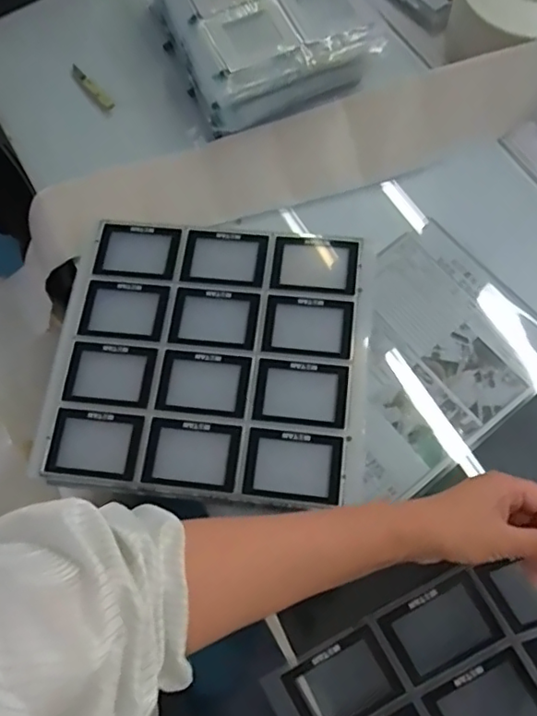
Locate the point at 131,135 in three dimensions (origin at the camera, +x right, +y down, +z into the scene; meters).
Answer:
(-0.280, -0.456, 1.156)

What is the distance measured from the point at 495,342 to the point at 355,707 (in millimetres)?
367

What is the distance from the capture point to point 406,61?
0.633 meters

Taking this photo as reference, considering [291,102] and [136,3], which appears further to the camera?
[136,3]

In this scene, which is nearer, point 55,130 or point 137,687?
point 137,687

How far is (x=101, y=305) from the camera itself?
22.65 inches

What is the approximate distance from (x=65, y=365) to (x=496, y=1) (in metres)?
0.598

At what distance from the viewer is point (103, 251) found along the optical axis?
598mm

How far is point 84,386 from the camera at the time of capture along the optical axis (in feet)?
1.803

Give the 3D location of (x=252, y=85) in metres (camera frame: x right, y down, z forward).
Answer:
(-0.017, -0.290, 0.600)

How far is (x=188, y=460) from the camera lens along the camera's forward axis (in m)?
0.519

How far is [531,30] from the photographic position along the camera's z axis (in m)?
0.596

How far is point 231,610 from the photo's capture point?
37.5 centimetres

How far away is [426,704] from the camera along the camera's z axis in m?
0.460

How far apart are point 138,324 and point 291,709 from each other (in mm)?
374

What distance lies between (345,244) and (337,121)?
154 mm

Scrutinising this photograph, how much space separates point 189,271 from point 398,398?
0.249 m

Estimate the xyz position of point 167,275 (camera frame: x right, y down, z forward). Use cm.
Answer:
(-10.4, -8.5, 58.3)

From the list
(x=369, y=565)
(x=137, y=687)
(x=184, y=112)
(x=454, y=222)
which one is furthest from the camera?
(x=184, y=112)

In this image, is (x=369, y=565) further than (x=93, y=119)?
No

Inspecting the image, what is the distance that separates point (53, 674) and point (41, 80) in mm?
955

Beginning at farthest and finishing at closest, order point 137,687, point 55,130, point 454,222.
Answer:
point 55,130
point 454,222
point 137,687

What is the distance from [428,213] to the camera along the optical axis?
2.056 ft
